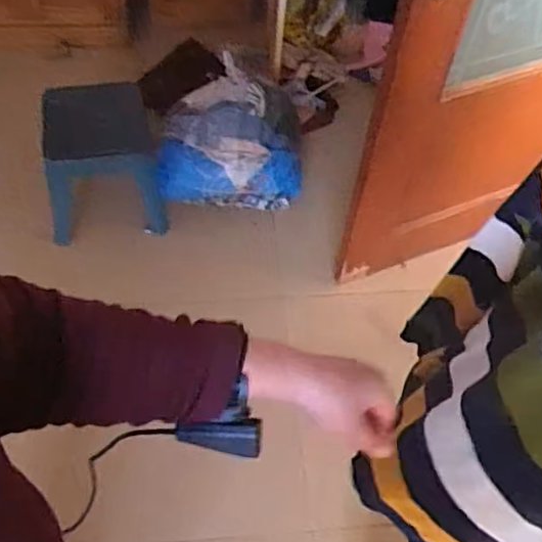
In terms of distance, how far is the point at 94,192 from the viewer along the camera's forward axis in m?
1.722

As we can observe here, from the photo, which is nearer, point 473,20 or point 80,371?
point 80,371

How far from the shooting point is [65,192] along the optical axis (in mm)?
1710

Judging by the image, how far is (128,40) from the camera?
2168mm

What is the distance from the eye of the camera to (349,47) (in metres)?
2.344

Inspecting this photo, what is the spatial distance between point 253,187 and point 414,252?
1.612ft

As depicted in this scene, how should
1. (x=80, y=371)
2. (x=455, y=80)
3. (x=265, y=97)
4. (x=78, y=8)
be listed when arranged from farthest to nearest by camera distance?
(x=78, y=8) → (x=265, y=97) → (x=455, y=80) → (x=80, y=371)

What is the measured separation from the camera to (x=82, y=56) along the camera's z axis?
2088 mm

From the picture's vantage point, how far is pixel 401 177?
1.629 meters

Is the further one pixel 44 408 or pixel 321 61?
pixel 321 61

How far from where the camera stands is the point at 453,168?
64.67 inches

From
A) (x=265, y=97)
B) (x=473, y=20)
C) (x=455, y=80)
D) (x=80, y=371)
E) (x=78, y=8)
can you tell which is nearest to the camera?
(x=80, y=371)

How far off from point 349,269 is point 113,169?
711 millimetres

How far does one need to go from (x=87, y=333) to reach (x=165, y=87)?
1759 millimetres

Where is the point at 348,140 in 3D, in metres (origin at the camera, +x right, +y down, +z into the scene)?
(0.272, -0.460, 2.286)

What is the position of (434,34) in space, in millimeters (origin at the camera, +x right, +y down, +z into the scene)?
(297, -432, 1187)

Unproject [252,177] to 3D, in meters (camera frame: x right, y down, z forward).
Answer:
(-0.053, -0.260, 1.800)

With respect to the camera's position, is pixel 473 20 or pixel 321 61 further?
pixel 321 61

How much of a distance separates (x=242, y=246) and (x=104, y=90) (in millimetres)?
567

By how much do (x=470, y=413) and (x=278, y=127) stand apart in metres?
1.399

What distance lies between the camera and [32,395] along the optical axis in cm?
47.4

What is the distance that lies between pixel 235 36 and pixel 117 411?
2.139 meters

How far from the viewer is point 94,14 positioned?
2.135 meters
